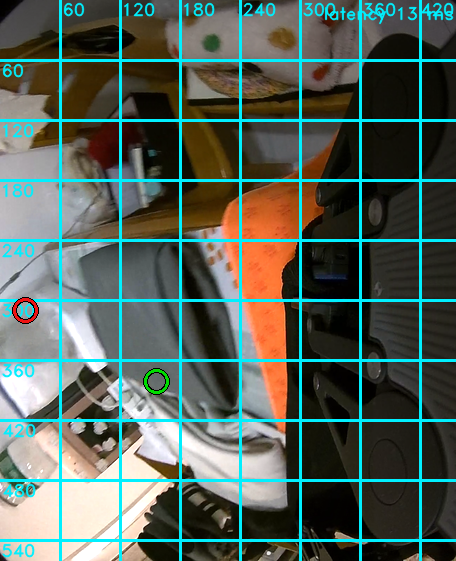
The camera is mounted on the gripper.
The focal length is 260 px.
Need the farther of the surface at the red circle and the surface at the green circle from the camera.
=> the surface at the red circle
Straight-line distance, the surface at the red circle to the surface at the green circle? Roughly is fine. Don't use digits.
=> eighteen inches
